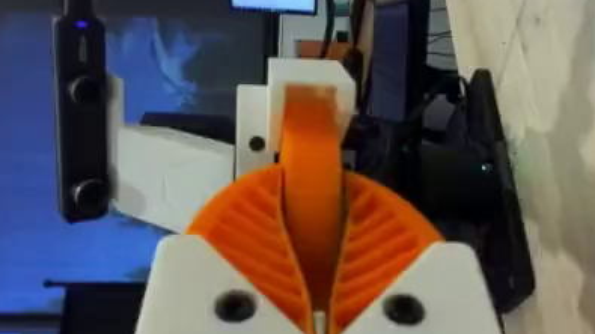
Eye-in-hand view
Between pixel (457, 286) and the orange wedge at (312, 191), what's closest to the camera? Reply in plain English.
Between the orange wedge at (312, 191) and pixel (457, 286), the nearer to the camera turns out to be pixel (457, 286).
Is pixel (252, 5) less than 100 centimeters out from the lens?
No
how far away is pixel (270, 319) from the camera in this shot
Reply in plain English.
The camera is separated from pixel (270, 319) by 11.1 centimeters.
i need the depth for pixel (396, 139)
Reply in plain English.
Pixel (396, 139) sits 40.1 centimeters from the camera.
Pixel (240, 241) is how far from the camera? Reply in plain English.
The distance from the camera to pixel (240, 241) comes out to 13.3 centimeters.
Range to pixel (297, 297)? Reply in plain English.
Looking through the camera, pixel (297, 297) is about 12.0 centimeters away.
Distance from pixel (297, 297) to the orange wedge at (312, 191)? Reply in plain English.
The vector from the orange wedge at (312, 191) to pixel (297, 297) has a length of 3.7 centimeters.
